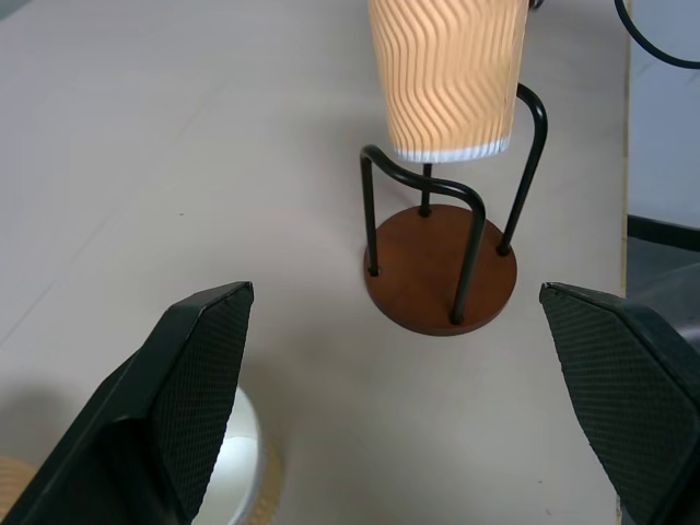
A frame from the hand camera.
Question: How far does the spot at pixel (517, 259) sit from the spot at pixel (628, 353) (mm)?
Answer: That's roughly 242 millimeters.

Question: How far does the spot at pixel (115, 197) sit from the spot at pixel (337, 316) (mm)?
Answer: That's roughly 239 millimeters.

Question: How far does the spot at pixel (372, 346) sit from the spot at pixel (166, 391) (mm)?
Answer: That's roughly 222 millimeters.

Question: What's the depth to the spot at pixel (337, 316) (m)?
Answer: The camera is 0.291 meters from the spot at pixel (337, 316).

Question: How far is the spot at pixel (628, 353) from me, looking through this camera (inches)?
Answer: It's about 2.8 inches away.

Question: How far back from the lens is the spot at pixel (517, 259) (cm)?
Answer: It's about 30.2 centimeters away.

